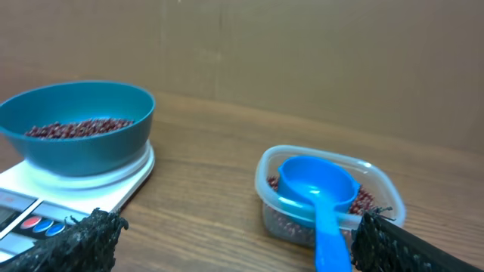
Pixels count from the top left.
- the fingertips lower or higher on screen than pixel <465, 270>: Higher.
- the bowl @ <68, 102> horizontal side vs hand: Left.
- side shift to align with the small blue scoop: Right by 9.8 cm.
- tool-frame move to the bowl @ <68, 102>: Left by 25.1 cm, then down by 3.2 cm, then forward by 26.7 cm.
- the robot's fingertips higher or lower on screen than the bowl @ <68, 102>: Lower.
